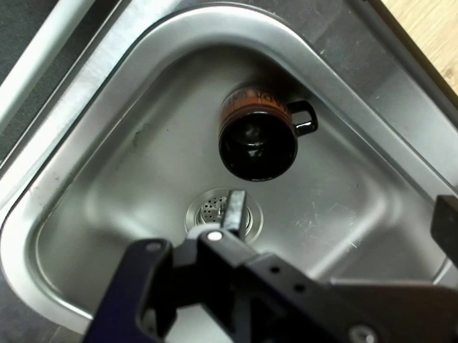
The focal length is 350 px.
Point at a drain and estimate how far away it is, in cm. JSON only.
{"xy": [208, 206], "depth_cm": 54.2}
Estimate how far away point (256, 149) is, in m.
0.442
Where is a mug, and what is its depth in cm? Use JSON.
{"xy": [258, 134], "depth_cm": 44.3}
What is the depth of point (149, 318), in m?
0.083
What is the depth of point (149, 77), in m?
0.310
